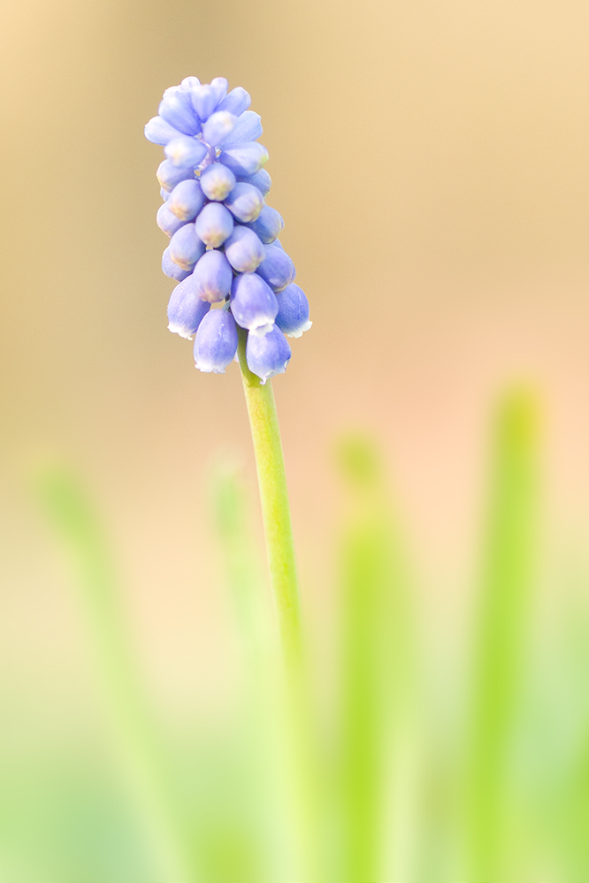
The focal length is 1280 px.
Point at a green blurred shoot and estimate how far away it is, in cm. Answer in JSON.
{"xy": [500, 632], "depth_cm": 14.2}
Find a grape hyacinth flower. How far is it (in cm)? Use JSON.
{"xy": [233, 289], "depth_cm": 12.3}
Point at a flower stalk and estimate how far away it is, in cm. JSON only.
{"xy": [274, 506], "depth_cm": 11.5}
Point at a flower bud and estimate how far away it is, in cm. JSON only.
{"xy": [253, 303], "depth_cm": 11.9}
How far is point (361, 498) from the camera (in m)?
0.146
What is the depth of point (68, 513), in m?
0.144
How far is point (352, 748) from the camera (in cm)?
14.6
